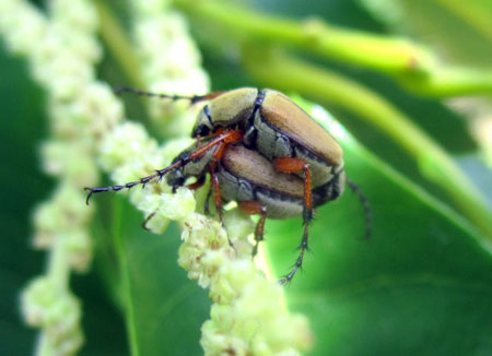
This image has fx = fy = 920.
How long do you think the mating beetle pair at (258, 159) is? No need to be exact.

16 millimetres

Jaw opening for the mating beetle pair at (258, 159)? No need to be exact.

9 millimetres

